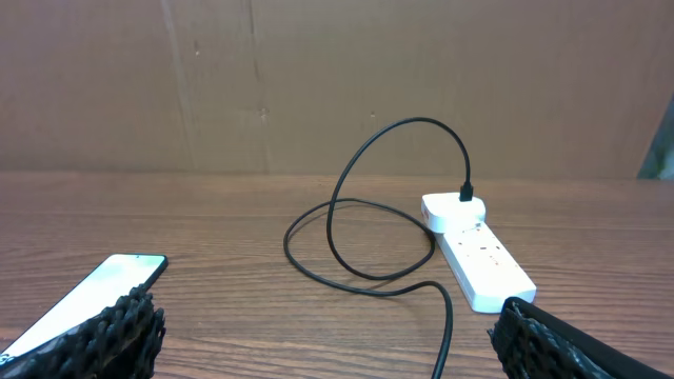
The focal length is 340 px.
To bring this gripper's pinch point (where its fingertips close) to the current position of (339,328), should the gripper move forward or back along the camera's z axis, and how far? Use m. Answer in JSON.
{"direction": "forward", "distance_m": 0.221}

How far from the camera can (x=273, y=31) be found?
54.1cm

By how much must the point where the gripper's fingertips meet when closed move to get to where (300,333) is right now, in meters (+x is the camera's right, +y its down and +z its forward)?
(-0.031, 0.099, 0.219)

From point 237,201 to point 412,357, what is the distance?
36.4cm

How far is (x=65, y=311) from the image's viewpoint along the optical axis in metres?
0.33

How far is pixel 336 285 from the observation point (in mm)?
366

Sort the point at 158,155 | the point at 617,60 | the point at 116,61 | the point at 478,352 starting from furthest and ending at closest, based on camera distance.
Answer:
the point at 158,155 → the point at 116,61 → the point at 617,60 → the point at 478,352

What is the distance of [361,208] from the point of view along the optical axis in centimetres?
52.0

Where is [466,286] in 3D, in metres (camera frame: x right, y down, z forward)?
(0.134, 0.100, 0.345)

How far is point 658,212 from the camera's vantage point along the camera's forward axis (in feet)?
1.62

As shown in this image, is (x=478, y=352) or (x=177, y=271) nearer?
(x=478, y=352)

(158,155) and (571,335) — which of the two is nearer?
(571,335)

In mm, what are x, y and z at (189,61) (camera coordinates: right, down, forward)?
(-244, -213, 572)

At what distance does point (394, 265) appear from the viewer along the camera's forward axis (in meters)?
0.40

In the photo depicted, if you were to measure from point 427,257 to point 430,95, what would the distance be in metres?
0.29

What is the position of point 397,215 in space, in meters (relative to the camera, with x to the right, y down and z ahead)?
(0.092, 0.039, 0.498)

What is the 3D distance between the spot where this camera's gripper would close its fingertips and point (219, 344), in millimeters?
255

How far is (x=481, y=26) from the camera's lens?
0.52 metres

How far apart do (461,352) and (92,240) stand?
1.539 feet

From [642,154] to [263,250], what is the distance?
64.6 centimetres

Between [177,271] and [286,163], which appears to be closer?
[177,271]

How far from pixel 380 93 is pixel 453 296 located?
1.154 ft

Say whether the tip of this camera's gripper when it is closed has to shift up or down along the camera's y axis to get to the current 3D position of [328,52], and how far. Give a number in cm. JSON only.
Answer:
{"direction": "up", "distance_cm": 25.4}

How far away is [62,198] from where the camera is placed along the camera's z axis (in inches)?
22.46

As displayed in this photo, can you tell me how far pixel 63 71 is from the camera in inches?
23.64

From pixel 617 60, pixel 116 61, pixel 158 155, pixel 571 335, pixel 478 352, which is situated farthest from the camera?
pixel 158 155

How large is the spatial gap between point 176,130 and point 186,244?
279 millimetres
